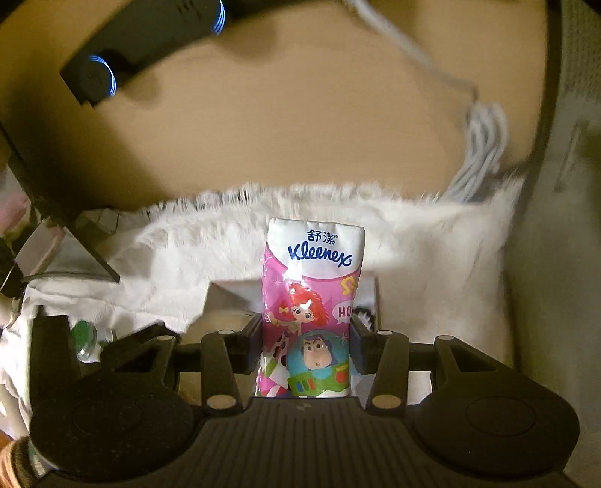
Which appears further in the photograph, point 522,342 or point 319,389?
point 522,342

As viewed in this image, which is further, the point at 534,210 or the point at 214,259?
the point at 214,259

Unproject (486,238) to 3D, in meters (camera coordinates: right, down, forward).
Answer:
(0.199, -0.014, 0.258)

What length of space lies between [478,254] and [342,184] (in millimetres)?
184

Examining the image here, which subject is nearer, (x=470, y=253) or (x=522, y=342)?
(x=522, y=342)

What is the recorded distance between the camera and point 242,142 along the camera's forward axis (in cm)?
30.8

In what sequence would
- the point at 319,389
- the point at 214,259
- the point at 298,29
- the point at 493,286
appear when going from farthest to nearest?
the point at 214,259
the point at 493,286
the point at 298,29
the point at 319,389

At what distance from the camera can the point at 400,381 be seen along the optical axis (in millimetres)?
62

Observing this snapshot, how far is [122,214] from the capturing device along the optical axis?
418mm

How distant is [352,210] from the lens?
0.332 meters

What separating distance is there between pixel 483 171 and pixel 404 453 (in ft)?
0.912

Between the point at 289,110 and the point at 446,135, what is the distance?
16.8 cm

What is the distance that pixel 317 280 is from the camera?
0.370ft

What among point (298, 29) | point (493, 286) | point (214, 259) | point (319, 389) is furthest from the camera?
point (214, 259)

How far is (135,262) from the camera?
1.294 feet

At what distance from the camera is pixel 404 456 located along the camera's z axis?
3.9 cm

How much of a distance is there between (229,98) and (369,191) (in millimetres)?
199

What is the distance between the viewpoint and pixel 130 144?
31.6 centimetres

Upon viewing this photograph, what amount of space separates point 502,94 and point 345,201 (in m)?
0.225

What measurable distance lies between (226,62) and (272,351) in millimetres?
260

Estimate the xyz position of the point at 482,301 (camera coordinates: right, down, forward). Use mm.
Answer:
(185, 52, 245)

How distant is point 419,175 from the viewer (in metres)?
0.304

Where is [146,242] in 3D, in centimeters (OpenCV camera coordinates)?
(-23.7, -1.3, 37.3)
